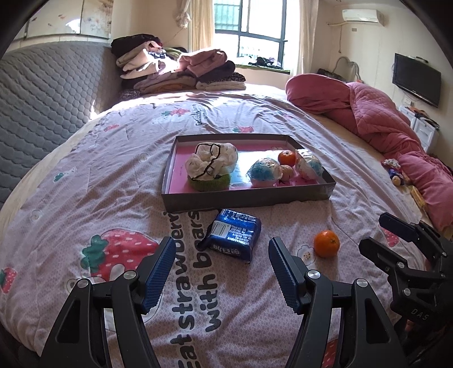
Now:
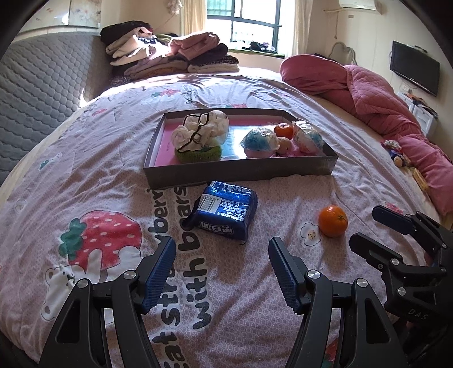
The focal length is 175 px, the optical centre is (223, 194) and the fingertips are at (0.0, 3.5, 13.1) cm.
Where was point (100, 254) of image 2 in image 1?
[122, 268]
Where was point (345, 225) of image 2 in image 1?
[336, 247]
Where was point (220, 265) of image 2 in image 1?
[228, 280]
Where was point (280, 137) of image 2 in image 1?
[283, 165]
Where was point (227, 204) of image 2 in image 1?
[235, 230]
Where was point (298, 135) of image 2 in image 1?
[300, 163]
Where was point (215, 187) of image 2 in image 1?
[225, 215]
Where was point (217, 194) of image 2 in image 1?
[227, 221]
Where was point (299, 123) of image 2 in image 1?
[301, 151]
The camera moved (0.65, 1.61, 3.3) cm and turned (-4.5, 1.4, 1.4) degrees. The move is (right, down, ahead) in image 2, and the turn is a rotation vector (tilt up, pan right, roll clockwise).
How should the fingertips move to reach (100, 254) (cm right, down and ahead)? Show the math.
In image 1: (122, 268)
Lens distortion: too large to triangulate
Depth by eye ~ 14.6 cm
Right of the camera ~ -13.3 cm
Down from the camera ~ 6.4 cm
From the fingertips = (right, down, depth) - fingertips = (-13.3, 6.4, 14.6) - (0.0, 3.5, 13.1) = (-13.3, 2.9, 1.5) cm
Would the fingertips close on that exact spot? no
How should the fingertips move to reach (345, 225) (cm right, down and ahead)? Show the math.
In image 1: (336, 247)
Lens distortion: too large to triangulate
Depth by eye ~ 16.5 cm
Right of the camera ~ 14.1 cm
Down from the camera ~ 3.6 cm
From the fingertips = (right, down, depth) - fingertips = (14.1, 3.6, 16.5) - (0.0, 3.5, 13.1) = (14.1, 0.1, 3.4) cm
Would the fingertips close on that exact spot? no
